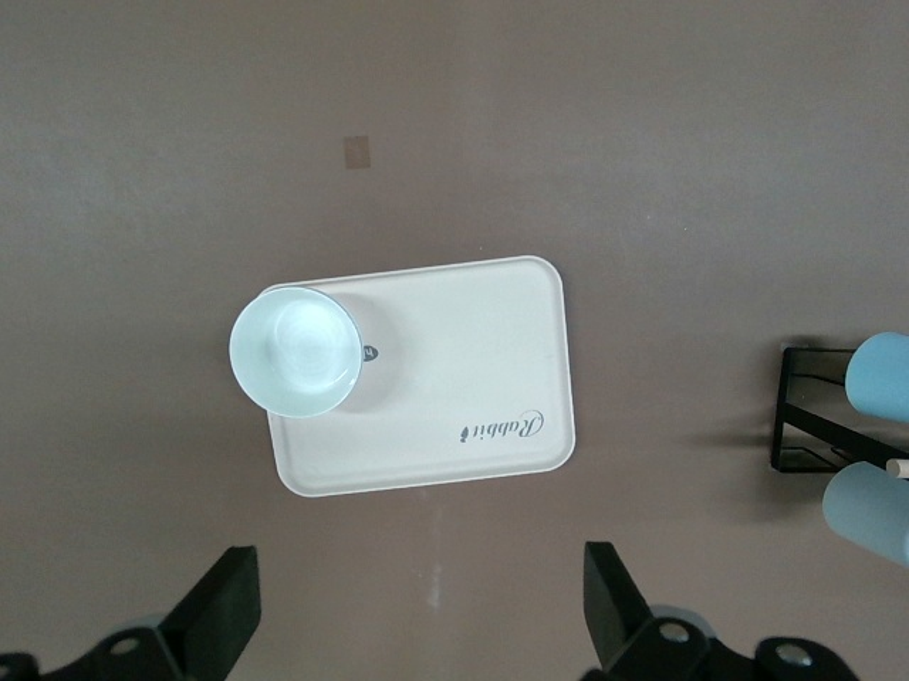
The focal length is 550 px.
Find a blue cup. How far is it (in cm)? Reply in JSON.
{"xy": [888, 376], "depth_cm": 44.0}
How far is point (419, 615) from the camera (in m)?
0.599
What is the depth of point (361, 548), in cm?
58.7
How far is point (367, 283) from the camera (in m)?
0.544
